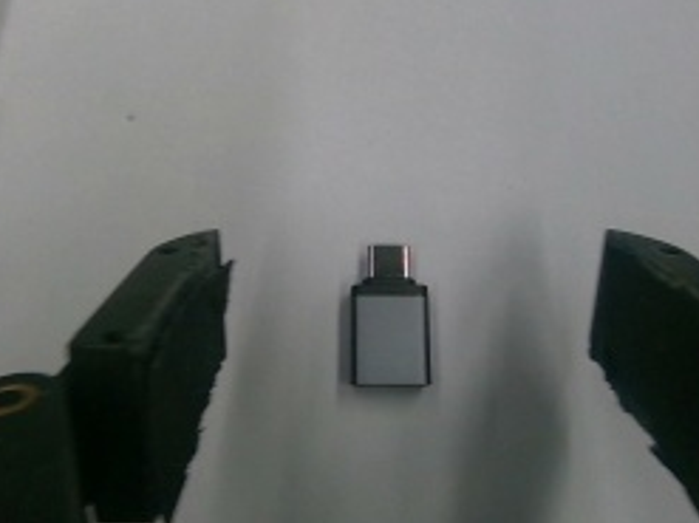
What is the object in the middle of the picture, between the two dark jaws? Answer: It looks like a small grey USB-C adapter.
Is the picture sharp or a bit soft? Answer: A bit soft and grainy
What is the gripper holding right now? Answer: Nothing, the jaws are open
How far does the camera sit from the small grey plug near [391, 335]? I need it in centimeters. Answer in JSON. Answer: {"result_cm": 11.3}
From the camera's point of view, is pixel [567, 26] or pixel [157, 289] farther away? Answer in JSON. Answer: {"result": "pixel [567, 26]"}
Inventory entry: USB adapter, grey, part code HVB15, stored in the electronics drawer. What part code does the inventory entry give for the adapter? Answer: HVB15
